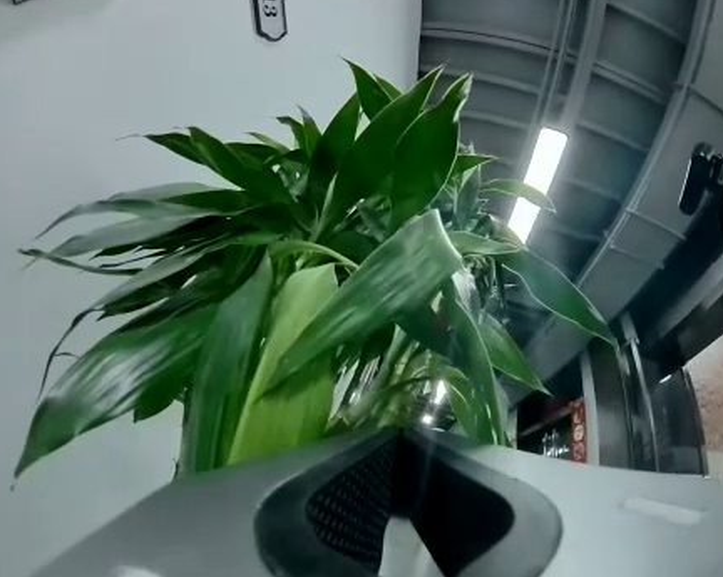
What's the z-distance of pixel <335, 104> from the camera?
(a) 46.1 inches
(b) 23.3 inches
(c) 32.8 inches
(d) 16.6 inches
c
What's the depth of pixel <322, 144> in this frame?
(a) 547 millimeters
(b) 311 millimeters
b
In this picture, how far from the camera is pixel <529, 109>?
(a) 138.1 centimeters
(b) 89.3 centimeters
a
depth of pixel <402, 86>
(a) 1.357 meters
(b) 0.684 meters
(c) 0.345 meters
a
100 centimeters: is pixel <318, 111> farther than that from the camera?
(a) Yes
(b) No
b
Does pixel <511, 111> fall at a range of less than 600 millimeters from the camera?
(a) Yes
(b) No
b
